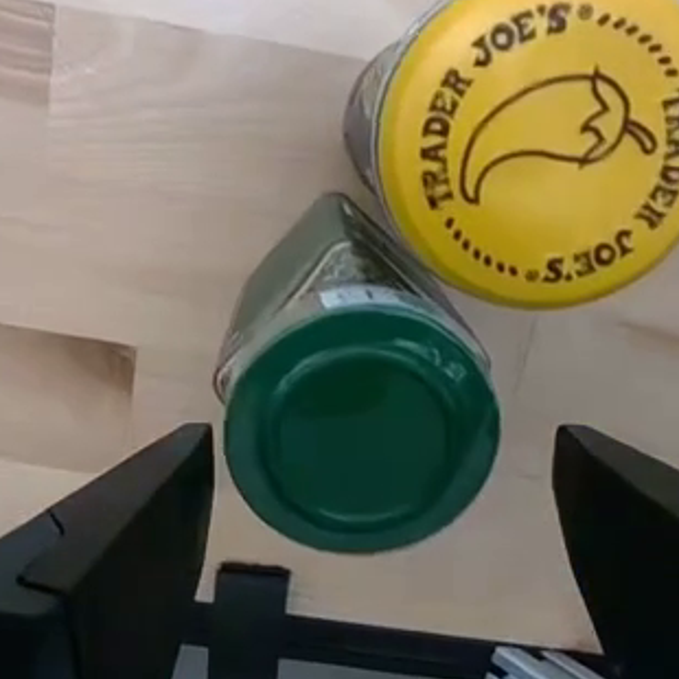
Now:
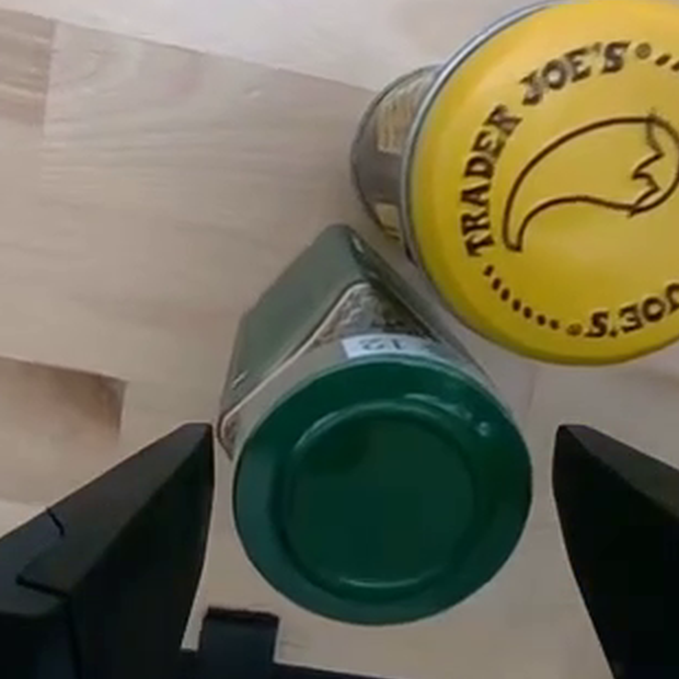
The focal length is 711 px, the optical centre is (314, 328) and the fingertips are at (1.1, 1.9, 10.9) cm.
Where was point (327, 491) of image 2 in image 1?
[309, 430]
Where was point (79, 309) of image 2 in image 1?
[90, 281]
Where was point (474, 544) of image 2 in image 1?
[449, 479]
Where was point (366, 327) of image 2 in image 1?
[345, 281]
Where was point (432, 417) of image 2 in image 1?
[403, 360]
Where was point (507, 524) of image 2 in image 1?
[477, 459]
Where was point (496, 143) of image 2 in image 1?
[450, 103]
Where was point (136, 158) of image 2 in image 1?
[139, 134]
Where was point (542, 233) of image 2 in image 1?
[497, 186]
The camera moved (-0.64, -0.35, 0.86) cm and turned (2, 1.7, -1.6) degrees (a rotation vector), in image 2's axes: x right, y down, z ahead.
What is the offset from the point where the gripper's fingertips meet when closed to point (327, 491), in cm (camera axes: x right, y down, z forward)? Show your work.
Match in image 1: (309, 430)
Lens distortion: small
Corrected for the turn = (309, 430) rotated by (-2, -1.7, 1.6) degrees = (285, 455)
Shift in x = 285 - 327 = -42 px
Pixels from centre = 285 - 314 = -29 px
Depth = (focal length · move right - pixels from centre · move ahead) / shift = (711 · (-0.64) - (-29) · 0.86) / (-42) = (-455.04 - (-24.94)) / (-42) = -430.1 / (-42) = 10.2 cm
Right of the camera = (x - centre x) · depth / focal length = (327 - 314) · 10.2 / 711 = 0.2 cm
Down from the camera = (y - centre y) · depth / focal length = (491 - 328) · 10.2 / 711 = 2.3 cm
From the fingertips = (right, down, depth) - fingertips = (0.2, 2.3, 10.2) - (1.1, 1.9, 10.9) = (-0.9, 0.4, -0.7) cm
Between the fingers? yes
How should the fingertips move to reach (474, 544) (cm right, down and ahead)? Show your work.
Match in image 1: (449, 479)
Lens distortion: small
Corrected for the turn = (449, 479) rotated by (-2, -1.7, 1.6) degrees = (424, 508)
Shift in x = 424 - 474 = -50 px
Pixels from centre = 424 - 314 = 110 px
Depth = (focal length · move right - pixels from centre · move ahead) / shift = (711 · (-0.64) - 110 · 0.86) / (-50) = (-455.04 - 94.6) / (-50) = -549.64 / (-50) = 11.0 cm
Right of the camera = (x - centre x) · depth / focal length = (474 - 314) · 11.0 / 711 = 2.5 cm
Down from the camera = (y - centre y) · depth / focal length = (544 - 328) · 11.0 / 711 = 3.3 cm
From the fingertips = (right, down, depth) - fingertips = (2.5, 3.3, 11.0) - (1.1, 1.9, 10.9) = (1.4, 1.4, 0.1) cm
Between the fingers? maybe
